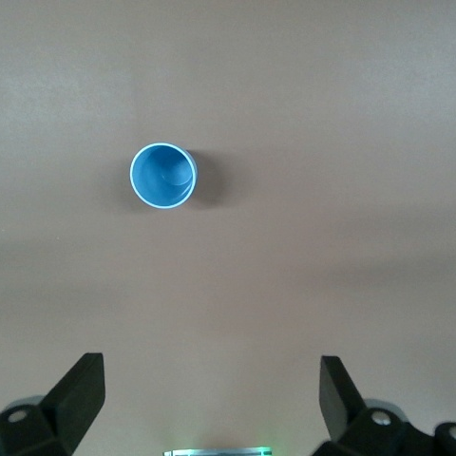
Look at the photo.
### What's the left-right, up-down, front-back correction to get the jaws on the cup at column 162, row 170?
It's 9.8 centimeters left, 10.2 centimeters up and 38.9 centimeters forward.

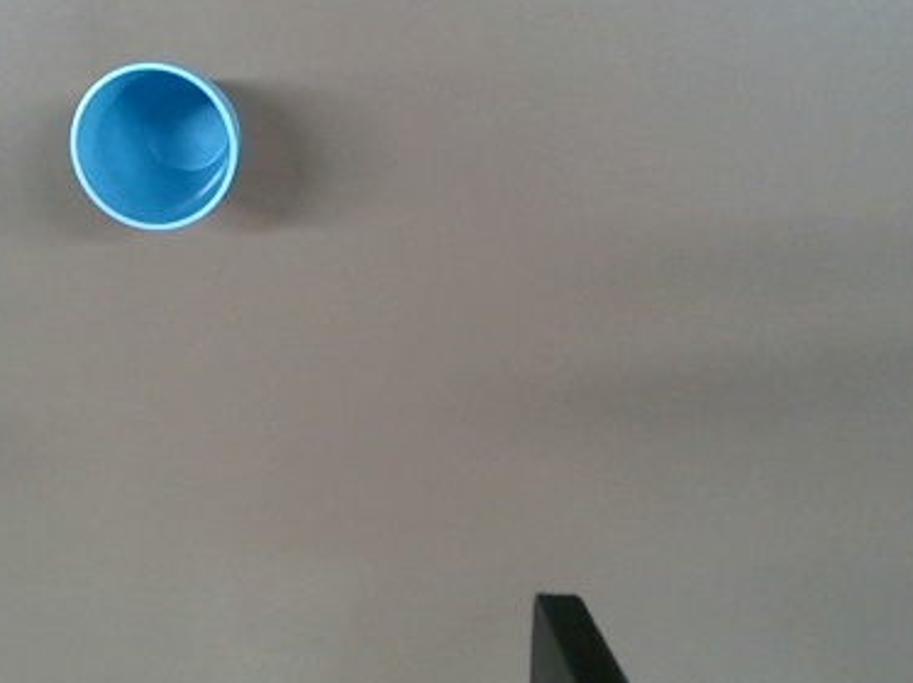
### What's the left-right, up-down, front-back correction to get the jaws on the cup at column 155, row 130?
It's 8.3 centimeters left, 9.5 centimeters up and 39.1 centimeters forward.

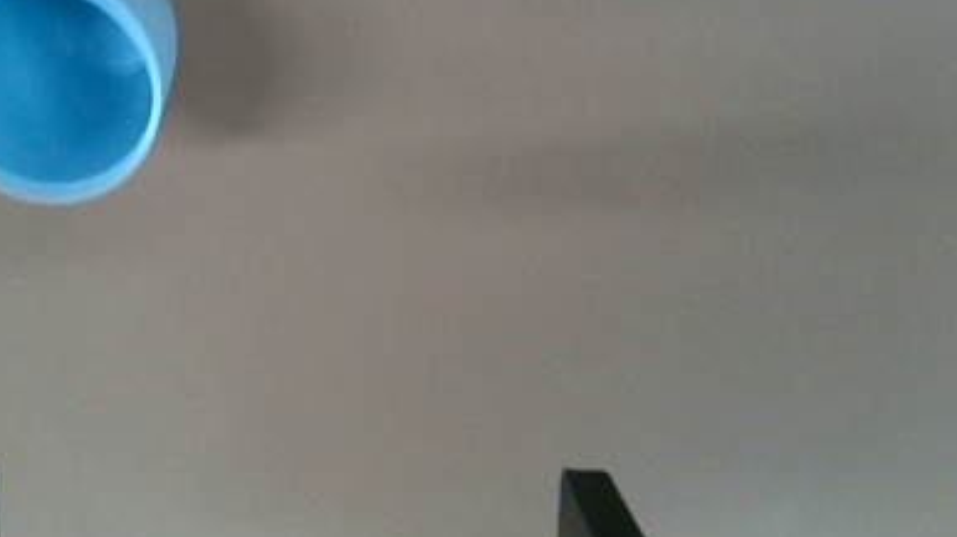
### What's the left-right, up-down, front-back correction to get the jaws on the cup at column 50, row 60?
It's 11.4 centimeters left, 6.5 centimeters up and 25.1 centimeters forward.

